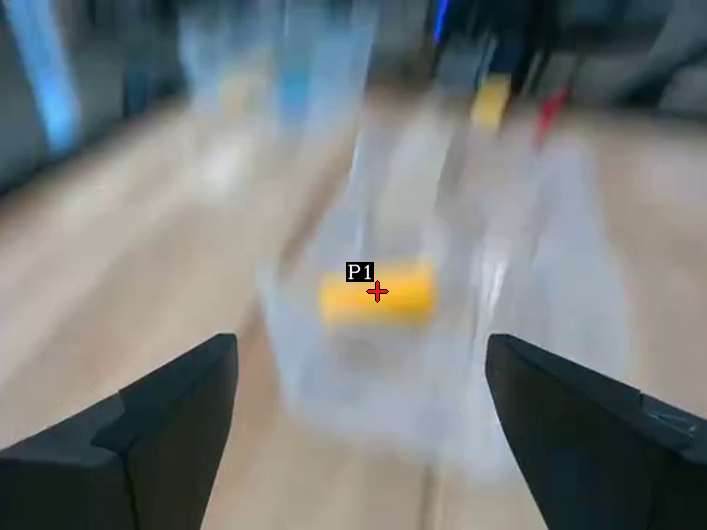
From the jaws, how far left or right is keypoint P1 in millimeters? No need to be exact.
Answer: Right: 20 mm.
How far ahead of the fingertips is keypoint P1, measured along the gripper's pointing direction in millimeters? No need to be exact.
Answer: About 142 mm.
